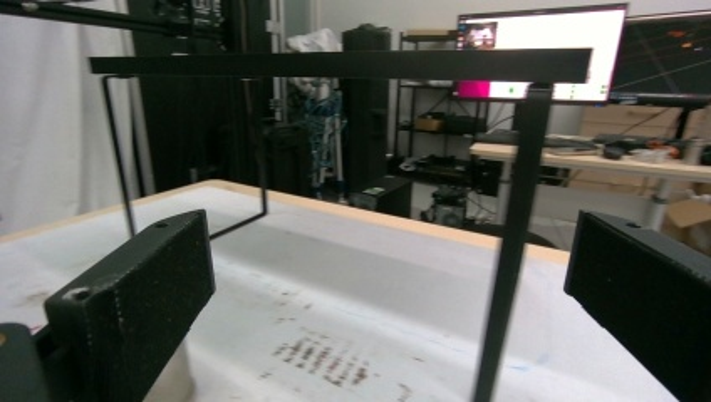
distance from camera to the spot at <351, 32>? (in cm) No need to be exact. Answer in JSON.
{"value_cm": 241}
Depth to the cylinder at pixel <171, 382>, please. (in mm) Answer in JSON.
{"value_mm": 211}
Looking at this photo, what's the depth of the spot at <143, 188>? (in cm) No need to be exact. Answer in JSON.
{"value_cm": 187}
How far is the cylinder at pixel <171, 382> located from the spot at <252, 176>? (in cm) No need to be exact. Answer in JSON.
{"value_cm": 137}
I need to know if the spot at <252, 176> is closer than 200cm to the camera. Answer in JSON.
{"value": true}
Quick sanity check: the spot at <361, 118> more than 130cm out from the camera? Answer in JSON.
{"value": true}
